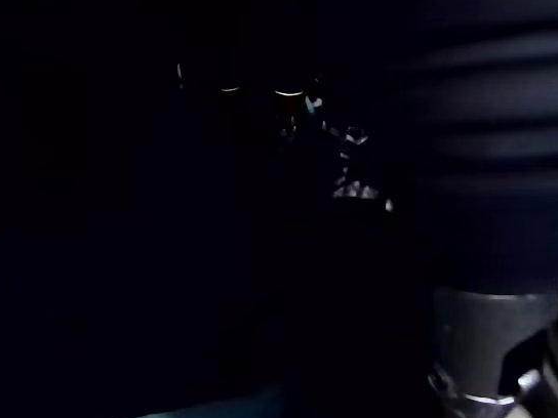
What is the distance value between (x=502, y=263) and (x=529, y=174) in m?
0.019

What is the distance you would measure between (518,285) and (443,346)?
2.3cm

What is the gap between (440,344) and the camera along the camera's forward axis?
7.3 centimetres

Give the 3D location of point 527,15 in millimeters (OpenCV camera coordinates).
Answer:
(31, -24, 37)

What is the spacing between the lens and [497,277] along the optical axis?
0.060 metres

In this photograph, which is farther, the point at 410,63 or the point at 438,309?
the point at 438,309

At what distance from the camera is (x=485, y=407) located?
0.074 meters

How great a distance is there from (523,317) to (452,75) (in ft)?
0.168

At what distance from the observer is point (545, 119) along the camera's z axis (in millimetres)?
43

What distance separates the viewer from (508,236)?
0.055m

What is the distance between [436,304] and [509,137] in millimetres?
41

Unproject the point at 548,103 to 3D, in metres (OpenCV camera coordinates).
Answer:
(0.038, -0.015, 0.042)

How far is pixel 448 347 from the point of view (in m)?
0.072

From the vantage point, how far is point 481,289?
6.4 centimetres

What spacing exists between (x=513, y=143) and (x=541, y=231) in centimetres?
1.9

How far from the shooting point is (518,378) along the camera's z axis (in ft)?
0.232

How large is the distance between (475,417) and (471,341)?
25mm

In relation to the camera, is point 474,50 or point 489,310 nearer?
point 474,50

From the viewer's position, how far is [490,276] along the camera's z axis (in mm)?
61

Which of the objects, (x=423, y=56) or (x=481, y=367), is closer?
(x=423, y=56)

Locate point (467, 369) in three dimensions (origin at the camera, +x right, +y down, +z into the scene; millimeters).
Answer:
(44, 38, 72)
